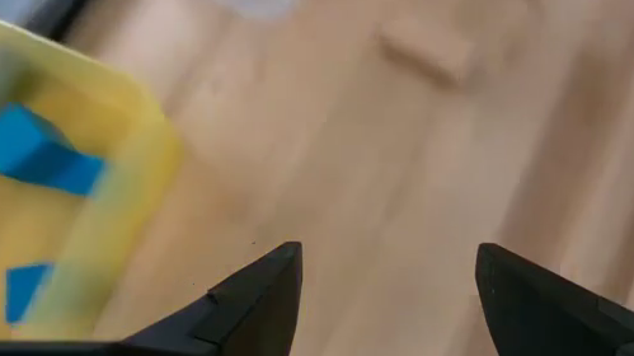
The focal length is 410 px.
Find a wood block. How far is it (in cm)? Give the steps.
Pixel: (428, 43)
Edges: (387, 22), (472, 68)
Size in the image = sqrt((472 - 387)^2 + (68 - 22)^2) = 97 px
True size ≈ 6.7 cm
Distance from the camera = focal length * true size / size in the image = 410 * 6.7 / 97 = 28.3 cm
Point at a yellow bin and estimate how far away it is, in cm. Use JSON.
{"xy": [22, 224], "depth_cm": 25.5}
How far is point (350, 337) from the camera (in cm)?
24.3
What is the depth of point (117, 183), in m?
0.21
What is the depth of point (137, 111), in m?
0.27
